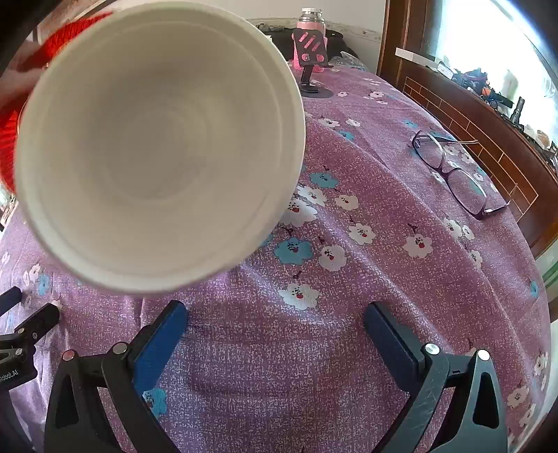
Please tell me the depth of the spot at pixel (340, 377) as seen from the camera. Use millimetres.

The estimated depth of the spot at pixel (340, 377) from the camera is 90 millimetres.

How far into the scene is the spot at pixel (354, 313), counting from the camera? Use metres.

From the lens, the spot at pixel (354, 313) is about 0.109 metres away.

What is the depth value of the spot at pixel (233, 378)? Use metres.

From the lens, the spot at pixel (233, 378) is about 0.091 metres away.

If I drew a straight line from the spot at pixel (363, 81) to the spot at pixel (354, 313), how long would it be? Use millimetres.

The segment joining the spot at pixel (363, 81) and the spot at pixel (354, 313) has a length of 521 millimetres.

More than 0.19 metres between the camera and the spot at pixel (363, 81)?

Yes

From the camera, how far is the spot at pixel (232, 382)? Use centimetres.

The estimated depth of the spot at pixel (232, 382) from the camera is 9.0 centimetres.

